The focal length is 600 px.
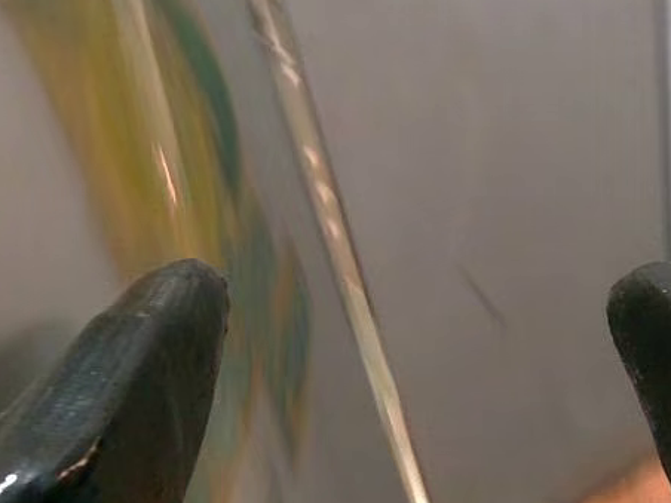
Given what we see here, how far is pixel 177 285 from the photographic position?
89 millimetres

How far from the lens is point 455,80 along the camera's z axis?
52.3 centimetres

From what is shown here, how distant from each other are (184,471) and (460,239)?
513 mm

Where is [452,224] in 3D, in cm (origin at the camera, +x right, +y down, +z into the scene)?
(11.2, -2.5, 56.7)

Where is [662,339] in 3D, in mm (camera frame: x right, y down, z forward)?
(47, 13, 83)

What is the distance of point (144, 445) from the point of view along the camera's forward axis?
70 millimetres

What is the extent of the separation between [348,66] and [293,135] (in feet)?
0.236

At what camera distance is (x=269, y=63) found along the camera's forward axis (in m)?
0.464

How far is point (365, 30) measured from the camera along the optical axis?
0.482 m

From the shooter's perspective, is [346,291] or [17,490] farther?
[346,291]

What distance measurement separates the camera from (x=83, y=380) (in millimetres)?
68

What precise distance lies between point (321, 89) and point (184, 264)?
410mm

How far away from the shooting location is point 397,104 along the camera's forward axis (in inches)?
20.09

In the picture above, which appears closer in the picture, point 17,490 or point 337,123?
point 17,490

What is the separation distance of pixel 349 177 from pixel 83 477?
46.5 cm

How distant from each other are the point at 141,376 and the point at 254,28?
424 millimetres

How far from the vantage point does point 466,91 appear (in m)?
0.530

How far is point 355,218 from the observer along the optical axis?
53.0 cm

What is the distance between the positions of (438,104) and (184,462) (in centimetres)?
48.1

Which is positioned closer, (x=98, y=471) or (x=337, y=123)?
(x=98, y=471)

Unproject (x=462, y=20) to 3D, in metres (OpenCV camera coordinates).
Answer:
(0.109, -0.199, 0.508)
